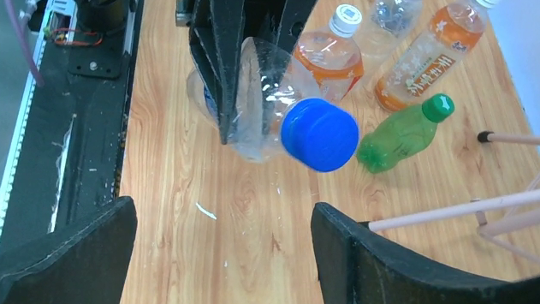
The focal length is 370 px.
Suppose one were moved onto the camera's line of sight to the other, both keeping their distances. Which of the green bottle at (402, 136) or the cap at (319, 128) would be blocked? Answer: the green bottle
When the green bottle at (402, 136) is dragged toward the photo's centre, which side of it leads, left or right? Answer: left
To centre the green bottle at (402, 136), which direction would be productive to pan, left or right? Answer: right
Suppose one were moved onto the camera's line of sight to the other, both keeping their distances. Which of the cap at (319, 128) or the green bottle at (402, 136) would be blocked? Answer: the green bottle
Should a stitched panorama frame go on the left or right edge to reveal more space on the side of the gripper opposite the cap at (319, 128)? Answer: left
